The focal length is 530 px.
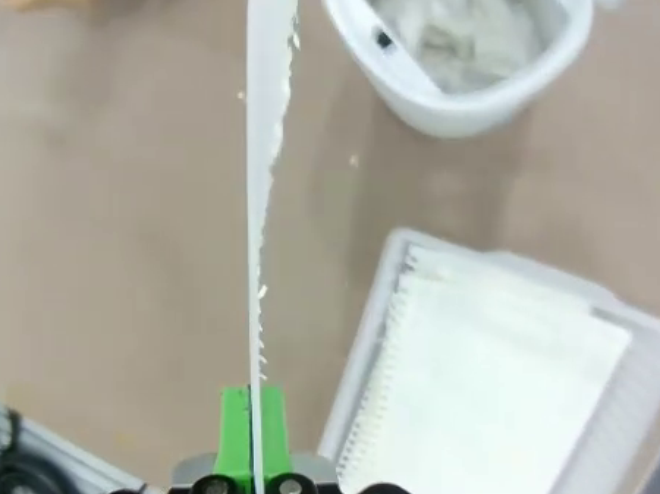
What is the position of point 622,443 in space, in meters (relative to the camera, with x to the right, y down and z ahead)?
(0.207, 0.131, 0.316)

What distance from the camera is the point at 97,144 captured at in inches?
17.51

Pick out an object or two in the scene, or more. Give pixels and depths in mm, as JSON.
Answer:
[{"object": "bin", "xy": [536, 75], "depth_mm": 251}, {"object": "flat white sheet", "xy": [500, 405], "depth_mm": 395}, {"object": "tray", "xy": [365, 333], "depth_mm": 414}]

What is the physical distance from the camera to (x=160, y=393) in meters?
0.457

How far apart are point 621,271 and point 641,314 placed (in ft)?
0.141

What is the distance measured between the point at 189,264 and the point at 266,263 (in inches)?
2.67

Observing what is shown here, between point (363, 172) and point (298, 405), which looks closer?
point (363, 172)

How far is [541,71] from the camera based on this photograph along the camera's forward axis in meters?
0.250

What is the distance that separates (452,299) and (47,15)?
1.515ft

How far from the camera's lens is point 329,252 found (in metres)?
0.414

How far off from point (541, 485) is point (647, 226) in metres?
0.228

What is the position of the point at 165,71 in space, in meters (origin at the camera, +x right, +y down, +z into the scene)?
(-0.138, -0.153, 0.426)

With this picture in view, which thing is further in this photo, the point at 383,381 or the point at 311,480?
the point at 383,381

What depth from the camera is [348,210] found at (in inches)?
16.05

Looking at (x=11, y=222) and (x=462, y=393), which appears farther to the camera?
(x=11, y=222)

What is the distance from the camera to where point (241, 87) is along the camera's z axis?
0.415 meters

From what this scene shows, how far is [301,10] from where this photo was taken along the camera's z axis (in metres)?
0.399

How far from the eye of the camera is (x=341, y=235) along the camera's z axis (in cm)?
41.1
